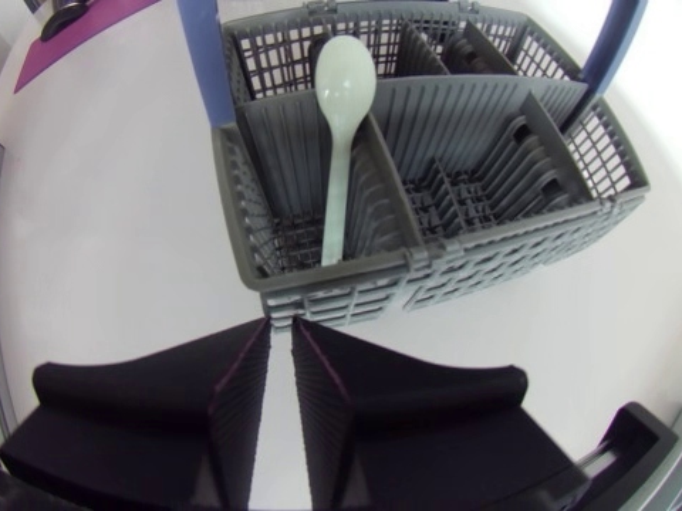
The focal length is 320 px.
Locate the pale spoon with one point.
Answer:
[340, 135]

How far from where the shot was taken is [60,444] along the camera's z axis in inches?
1.15

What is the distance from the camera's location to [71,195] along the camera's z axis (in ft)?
0.745

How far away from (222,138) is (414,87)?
0.102m

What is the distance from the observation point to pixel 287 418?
18.5 centimetres

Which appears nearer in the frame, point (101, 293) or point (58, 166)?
point (101, 293)

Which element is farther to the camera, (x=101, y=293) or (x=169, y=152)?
(x=169, y=152)

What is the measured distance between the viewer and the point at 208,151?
9.63 inches

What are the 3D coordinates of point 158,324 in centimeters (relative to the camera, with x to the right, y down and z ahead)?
(-12.6, 5.1, 19.8)

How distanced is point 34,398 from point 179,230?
212 millimetres

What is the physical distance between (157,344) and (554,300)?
0.991 ft

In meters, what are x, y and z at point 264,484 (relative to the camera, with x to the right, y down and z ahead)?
(-0.042, 0.152, 0.169)

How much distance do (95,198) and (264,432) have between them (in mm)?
245

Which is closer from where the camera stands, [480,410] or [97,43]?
[480,410]

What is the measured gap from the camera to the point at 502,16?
17.7cm

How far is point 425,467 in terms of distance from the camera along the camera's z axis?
0.130 feet

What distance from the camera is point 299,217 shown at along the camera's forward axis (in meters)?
0.220

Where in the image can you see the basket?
[441, 274]

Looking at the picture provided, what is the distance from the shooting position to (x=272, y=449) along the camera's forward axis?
0.178m
